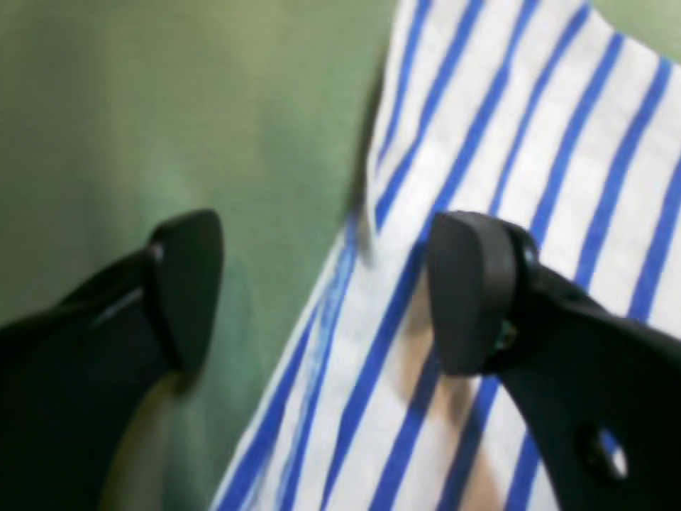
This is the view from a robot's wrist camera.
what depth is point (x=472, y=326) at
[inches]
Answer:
3.3in.
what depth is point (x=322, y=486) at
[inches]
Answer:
4.5in.
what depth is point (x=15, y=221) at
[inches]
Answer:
5.2in.
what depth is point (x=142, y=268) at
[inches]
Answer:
3.1in.
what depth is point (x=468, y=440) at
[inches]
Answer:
4.7in.
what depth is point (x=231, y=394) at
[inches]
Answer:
4.7in.
